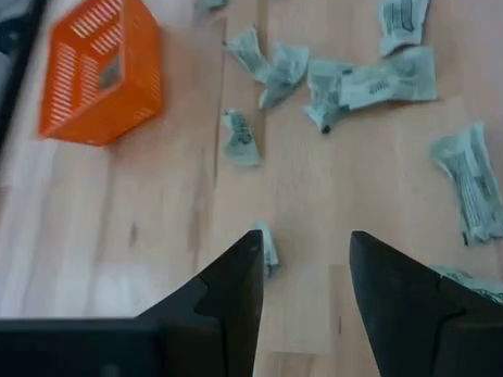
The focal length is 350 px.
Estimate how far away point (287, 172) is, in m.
0.24
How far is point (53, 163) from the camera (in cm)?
39.1
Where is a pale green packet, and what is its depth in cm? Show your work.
Location: (460, 155)
Edge pixels: (455, 135), (487, 241)
Size in the image = √((487 − 455)² + (241 − 135)²) = 111 px
True size ≈ 5.9 cm
Distance from the camera = focal length × true size ÷ size in the image = 350 × 5.9 ÷ 111 = 18.6 cm
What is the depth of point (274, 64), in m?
0.27
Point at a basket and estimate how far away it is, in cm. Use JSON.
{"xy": [90, 105], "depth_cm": 29.1}
